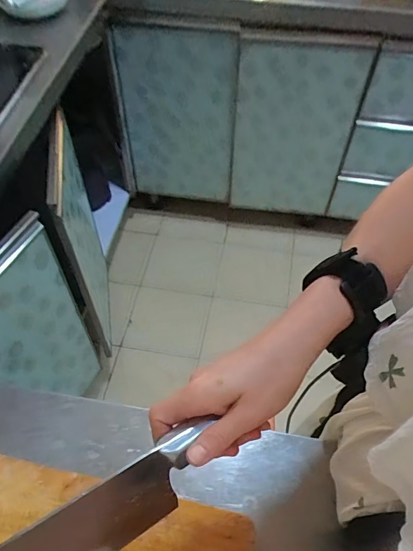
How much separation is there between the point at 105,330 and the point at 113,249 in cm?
55.2

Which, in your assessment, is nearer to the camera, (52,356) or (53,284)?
(53,284)

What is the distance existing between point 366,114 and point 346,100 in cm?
8.3

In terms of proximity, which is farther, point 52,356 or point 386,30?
point 386,30

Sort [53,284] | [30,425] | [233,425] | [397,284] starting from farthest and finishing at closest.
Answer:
[53,284] → [30,425] → [397,284] → [233,425]

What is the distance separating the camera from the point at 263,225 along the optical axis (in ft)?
6.264

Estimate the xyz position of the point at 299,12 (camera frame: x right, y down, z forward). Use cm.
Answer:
(26.1, -68.8, 138.7)

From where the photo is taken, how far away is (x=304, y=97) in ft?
5.115

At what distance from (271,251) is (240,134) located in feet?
1.571

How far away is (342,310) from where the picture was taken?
0.919 ft

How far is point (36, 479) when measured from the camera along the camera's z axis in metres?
0.386

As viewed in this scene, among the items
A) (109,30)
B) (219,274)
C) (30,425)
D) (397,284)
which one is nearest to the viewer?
(397,284)

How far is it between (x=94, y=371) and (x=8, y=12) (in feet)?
3.201

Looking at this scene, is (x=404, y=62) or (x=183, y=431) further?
(x=404, y=62)

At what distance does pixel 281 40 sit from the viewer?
4.717ft

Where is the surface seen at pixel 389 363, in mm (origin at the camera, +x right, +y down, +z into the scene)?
(122, 61, 263)

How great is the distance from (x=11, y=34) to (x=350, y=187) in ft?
4.007

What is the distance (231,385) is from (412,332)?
0.117 m

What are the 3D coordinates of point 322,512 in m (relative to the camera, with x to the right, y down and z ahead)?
(0.146, 0.294, 0.440)

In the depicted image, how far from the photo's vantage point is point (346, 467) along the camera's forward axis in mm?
364

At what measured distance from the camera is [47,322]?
3.213 ft

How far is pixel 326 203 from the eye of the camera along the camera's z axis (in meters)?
1.836

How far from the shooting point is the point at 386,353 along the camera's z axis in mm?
270
